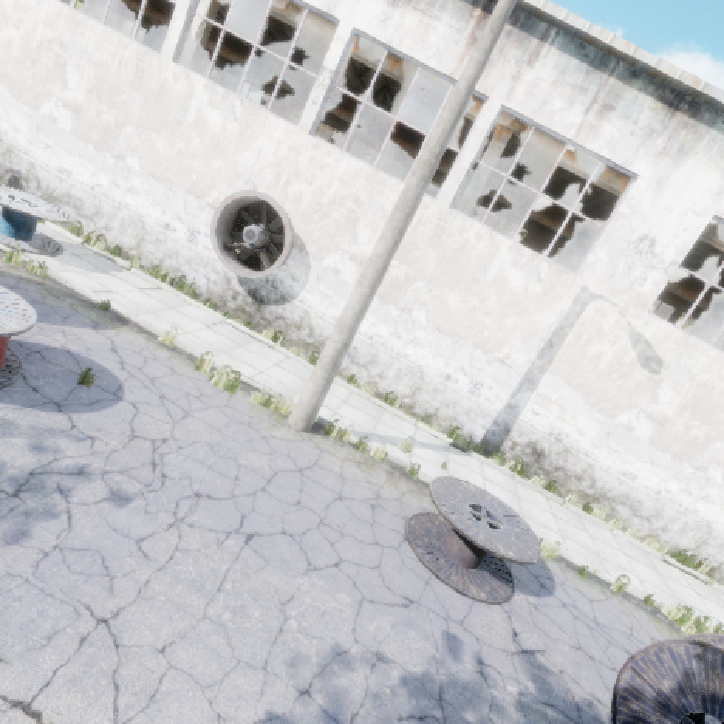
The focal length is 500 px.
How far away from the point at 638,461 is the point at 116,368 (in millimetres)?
12900

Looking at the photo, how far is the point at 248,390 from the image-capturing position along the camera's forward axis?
10508 millimetres

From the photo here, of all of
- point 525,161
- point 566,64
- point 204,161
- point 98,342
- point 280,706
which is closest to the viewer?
point 280,706

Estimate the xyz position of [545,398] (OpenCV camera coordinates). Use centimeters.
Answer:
(501, 102, 1335)

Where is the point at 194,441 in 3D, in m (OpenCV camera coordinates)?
(-2.64, 1.28, 7.80)

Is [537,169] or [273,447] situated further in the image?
[537,169]

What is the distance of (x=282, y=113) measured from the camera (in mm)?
31136

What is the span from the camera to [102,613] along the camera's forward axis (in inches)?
177

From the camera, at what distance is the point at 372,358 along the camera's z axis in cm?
1404

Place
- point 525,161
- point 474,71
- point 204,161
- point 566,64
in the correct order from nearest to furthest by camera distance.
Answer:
point 474,71, point 566,64, point 204,161, point 525,161

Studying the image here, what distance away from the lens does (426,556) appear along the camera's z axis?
7.72 metres

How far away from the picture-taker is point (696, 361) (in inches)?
492

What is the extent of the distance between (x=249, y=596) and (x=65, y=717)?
81.7 inches

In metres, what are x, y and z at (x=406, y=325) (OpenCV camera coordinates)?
(1.23, -0.96, 13.69)

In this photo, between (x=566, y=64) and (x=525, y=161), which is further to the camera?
(x=525, y=161)

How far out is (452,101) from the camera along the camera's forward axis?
8.38m

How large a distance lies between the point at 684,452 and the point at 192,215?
48.9 ft

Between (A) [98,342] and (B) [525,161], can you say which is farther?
(B) [525,161]

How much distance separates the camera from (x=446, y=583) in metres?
7.34

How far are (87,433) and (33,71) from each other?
12802 mm

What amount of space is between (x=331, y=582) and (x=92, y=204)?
43.9ft

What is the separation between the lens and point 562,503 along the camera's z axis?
13.2 m

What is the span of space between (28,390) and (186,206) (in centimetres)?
856
